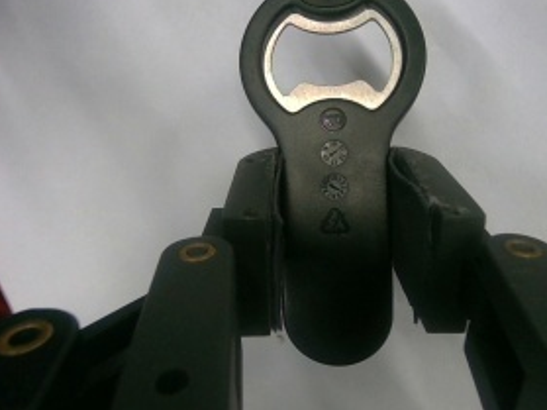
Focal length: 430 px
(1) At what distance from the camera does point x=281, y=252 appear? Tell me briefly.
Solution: From the lens, point x=281, y=252 is about 8.8 centimeters away.
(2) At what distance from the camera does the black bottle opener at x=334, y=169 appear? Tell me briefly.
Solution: From the lens, the black bottle opener at x=334, y=169 is about 9.0 centimeters away.
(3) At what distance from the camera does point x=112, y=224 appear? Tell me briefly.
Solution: From the lens, point x=112, y=224 is about 16.1 centimeters away.
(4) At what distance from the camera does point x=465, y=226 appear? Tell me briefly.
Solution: From the lens, point x=465, y=226 is about 7.2 centimeters away.
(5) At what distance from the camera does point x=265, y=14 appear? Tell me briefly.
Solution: From the lens, point x=265, y=14 is about 9.2 centimeters away.
